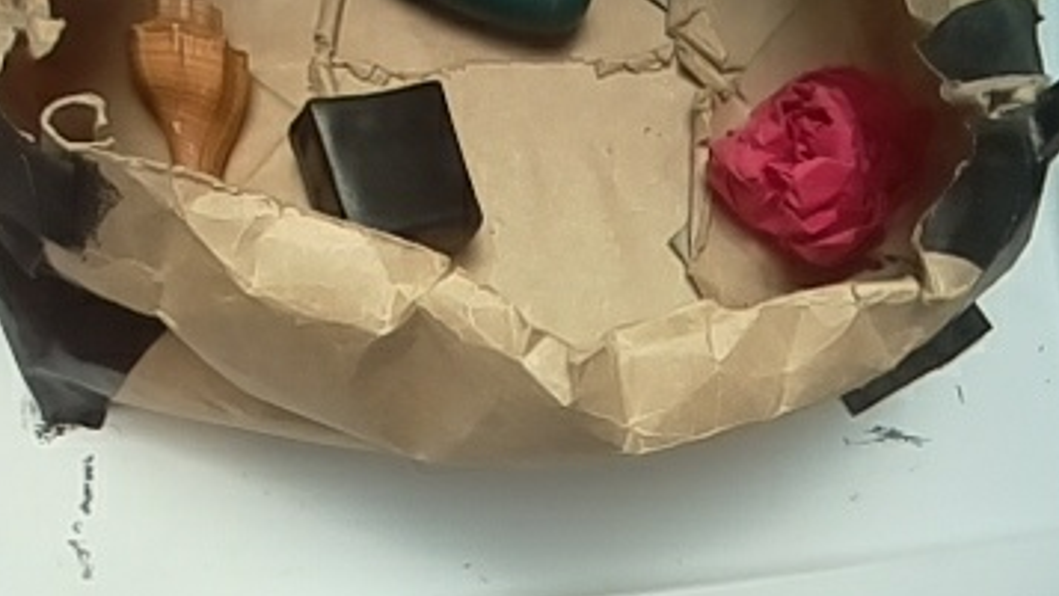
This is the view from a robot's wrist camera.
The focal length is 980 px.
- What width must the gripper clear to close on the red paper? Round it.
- 0.05m
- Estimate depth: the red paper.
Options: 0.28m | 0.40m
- 0.28m
